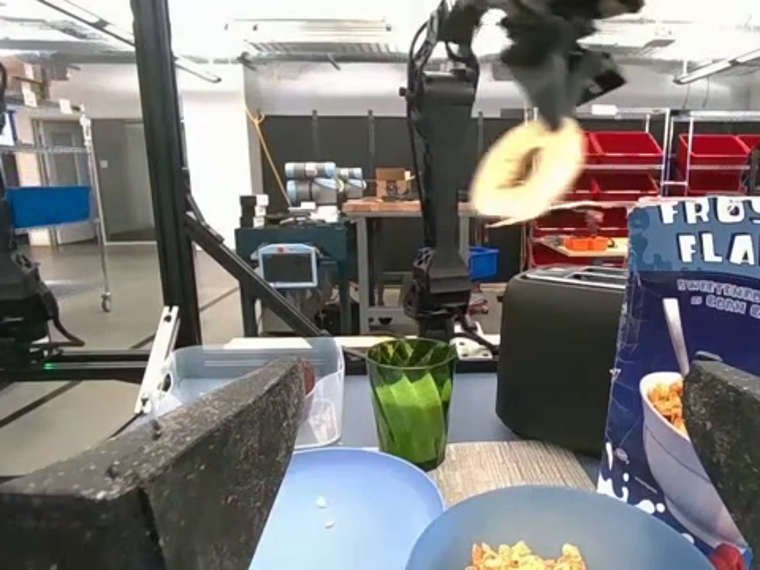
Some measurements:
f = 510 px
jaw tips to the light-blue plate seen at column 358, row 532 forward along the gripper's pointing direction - 20.9 cm
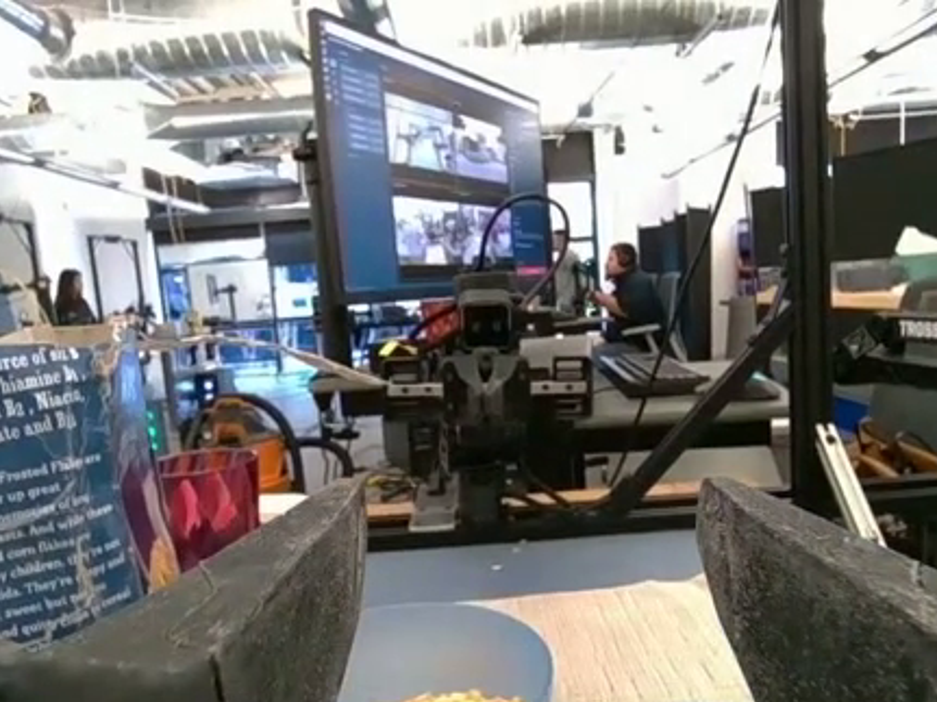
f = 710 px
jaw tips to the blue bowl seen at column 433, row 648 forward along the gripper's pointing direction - 28.4 cm
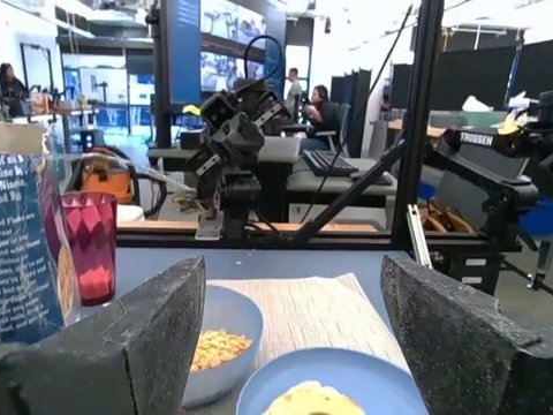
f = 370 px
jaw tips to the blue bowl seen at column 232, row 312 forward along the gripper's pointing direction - 30.3 cm
